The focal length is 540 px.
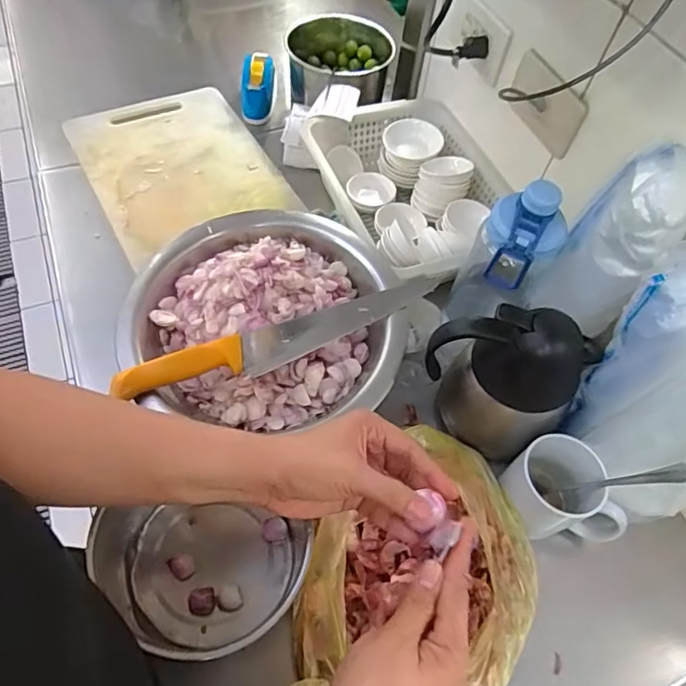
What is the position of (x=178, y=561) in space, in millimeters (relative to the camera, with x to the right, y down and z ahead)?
(-159, 212, 522)

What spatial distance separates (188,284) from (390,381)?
26.1cm

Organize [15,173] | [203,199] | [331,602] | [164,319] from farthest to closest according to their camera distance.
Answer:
[15,173]
[203,199]
[164,319]
[331,602]

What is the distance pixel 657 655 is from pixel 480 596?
0.746ft

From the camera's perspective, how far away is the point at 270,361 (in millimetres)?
564

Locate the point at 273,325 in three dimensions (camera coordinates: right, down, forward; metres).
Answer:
(-0.075, -0.019, 0.584)

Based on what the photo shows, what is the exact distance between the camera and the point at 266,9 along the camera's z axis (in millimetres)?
1266

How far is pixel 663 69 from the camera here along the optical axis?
49.6 centimetres

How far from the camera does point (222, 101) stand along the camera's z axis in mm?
908

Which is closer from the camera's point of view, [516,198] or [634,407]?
[634,407]

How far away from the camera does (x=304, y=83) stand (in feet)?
2.882

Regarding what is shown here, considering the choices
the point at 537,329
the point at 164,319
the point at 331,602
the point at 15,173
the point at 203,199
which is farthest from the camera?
the point at 15,173

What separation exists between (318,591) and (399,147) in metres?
0.622

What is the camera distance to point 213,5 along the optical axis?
125.8cm

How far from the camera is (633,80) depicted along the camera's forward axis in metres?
0.529

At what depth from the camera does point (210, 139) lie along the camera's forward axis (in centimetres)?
86.2

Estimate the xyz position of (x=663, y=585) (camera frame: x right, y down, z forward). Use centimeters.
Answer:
(34.9, 26.4, 58.4)

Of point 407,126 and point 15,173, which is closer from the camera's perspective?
point 407,126

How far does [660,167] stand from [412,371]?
335mm

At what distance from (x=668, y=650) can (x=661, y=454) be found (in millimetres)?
223

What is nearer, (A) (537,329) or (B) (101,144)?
(A) (537,329)

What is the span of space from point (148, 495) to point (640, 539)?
548 millimetres

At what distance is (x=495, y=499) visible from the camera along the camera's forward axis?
0.547 meters
